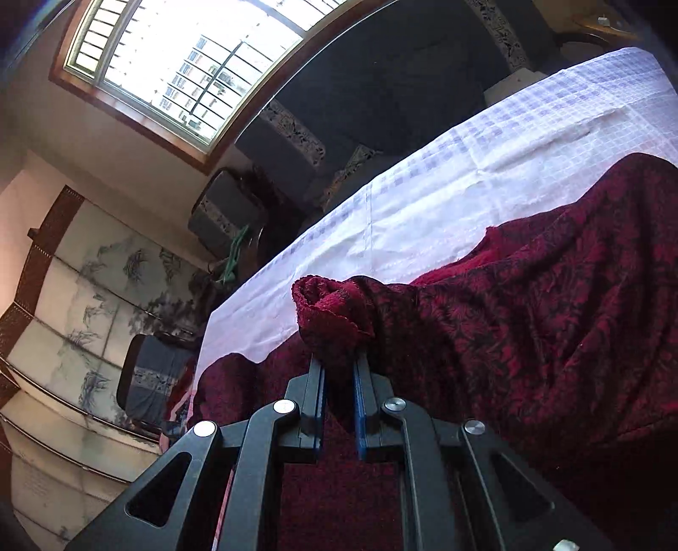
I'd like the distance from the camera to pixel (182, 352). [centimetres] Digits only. 131.8
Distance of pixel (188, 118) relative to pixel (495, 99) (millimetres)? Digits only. 1667
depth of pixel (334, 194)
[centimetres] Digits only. 106.9
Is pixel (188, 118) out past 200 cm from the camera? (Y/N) N
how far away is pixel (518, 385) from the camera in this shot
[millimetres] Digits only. 115
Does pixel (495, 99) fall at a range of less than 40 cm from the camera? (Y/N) N
